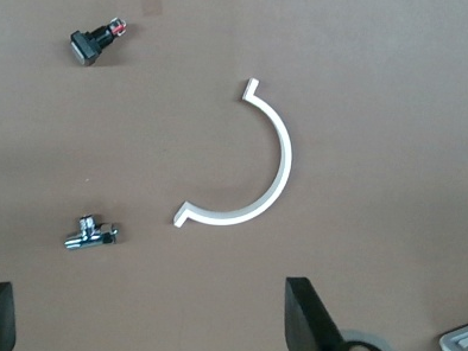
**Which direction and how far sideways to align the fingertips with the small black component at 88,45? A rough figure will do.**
9 cm left

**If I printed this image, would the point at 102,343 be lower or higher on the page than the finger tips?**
lower

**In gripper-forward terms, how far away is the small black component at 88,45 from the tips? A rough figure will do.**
35 cm

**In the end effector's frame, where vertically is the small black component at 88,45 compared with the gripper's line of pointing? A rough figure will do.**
11 cm up

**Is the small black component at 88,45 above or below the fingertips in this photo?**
above

